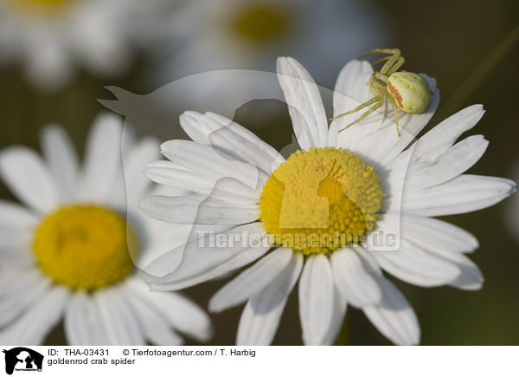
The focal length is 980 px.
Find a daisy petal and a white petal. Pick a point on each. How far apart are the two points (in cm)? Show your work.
Daisy petal: at (210, 272), depth ≈ 11.7 cm
White petal: at (203, 255), depth ≈ 11.9 cm
Difference in the image plane ≈ 0.2 cm
Depth difference = 11.9 − 11.7 = 0.2 cm
Total distance = √(difference in the image plane² + depth difference²) = √(0.2² + 0.2²) = 0.3 cm
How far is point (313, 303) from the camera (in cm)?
11.3
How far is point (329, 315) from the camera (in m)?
0.111
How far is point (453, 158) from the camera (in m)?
0.120
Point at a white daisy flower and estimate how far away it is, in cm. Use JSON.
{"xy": [298, 203], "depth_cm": 12.1}
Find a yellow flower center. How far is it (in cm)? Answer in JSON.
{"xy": [320, 200], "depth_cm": 12.1}
